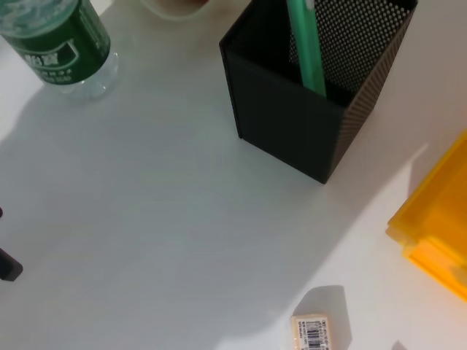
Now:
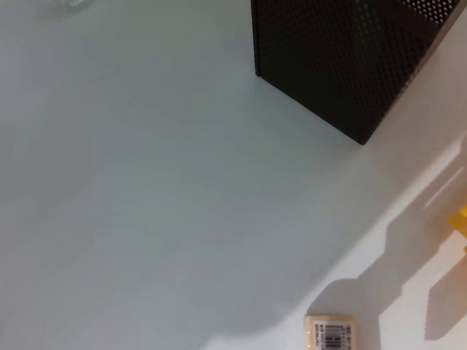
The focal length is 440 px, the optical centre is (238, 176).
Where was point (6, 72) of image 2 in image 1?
[47, 151]
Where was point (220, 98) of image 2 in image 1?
[214, 157]
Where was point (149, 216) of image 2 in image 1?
[166, 252]
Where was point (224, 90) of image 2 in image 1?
[216, 150]
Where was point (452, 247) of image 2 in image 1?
[397, 256]
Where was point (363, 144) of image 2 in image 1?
[324, 183]
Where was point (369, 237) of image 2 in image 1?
[335, 253]
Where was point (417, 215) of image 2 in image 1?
[370, 233]
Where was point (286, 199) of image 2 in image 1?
[270, 230]
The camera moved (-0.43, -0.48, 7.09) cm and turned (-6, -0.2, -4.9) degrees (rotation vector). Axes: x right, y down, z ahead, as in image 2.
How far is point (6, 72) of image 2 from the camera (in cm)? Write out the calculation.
Match in image 1: (47, 151)
Lens distortion: small
Without the rotation = (47, 151) rotated by (6, 0.2, 4.9) degrees = (51, 88)
Disparity in x = 51 − 6 = 45 px
Pixels from centre = 51 − 238 = -187 px
Depth = (focal length × move right − pixels from centre × move ahead) / disparity = (440 × (-0.43) − (-187) × 7.09) / 45 = (-189.2 − (-1325.83)) / 45 = 1136.63 / 45 = 25.3 cm
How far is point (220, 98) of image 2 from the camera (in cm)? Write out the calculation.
Match in image 1: (214, 157)
Lens distortion: small
Without the rotation = (214, 157) rotated by (6, 0.2, 4.9) degrees = (219, 109)
Disparity in y = 109 − 98 = 11 px
Pixels from centre = 109 − 176 = -67 px
Depth = (focal length × move down − pixels from centre × move ahead) / disparity = (440 × (-0.48) − (-67) × 7.09) / 11 = (-211.2 − (-475.03)) / 11 = 263.83 / 11 = 24.0 cm
